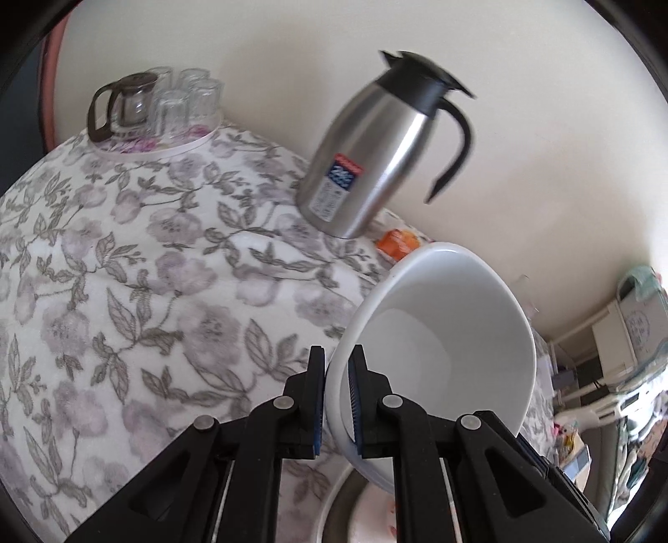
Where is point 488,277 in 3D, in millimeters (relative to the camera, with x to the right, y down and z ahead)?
(79, -5, 114)

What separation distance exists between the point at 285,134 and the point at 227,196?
0.219 meters

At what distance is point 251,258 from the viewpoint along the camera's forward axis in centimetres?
28.5

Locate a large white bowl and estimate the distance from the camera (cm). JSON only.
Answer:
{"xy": [442, 334], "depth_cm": 15.1}

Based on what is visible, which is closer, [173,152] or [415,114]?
[415,114]

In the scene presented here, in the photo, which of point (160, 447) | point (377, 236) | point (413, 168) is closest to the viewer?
point (160, 447)

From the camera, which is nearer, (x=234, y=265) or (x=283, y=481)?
(x=283, y=481)

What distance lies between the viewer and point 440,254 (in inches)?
4.20

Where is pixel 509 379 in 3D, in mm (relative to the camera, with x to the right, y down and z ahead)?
(103, 54, 117)

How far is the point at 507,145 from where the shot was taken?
0.327 meters

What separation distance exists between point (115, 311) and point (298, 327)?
0.197 meters

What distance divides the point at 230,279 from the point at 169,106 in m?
0.292

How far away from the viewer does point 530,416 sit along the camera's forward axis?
0.375m

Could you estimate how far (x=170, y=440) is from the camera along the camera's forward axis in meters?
0.157

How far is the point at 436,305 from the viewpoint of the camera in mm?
142

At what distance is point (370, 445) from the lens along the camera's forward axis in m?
0.064

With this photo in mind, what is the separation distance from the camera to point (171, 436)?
0.523 ft

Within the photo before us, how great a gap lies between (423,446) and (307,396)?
0.134ft
